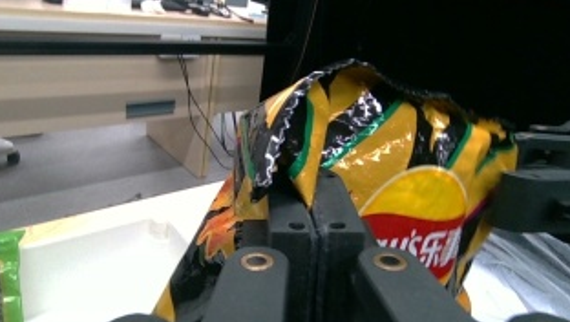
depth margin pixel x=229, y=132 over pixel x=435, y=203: 74.3 inches
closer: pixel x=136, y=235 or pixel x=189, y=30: Pixel x=136, y=235
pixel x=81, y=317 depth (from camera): 14.4 inches
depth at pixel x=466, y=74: 51.5 inches
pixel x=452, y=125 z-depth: 5.8 inches
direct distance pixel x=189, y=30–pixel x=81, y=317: 53.1 inches
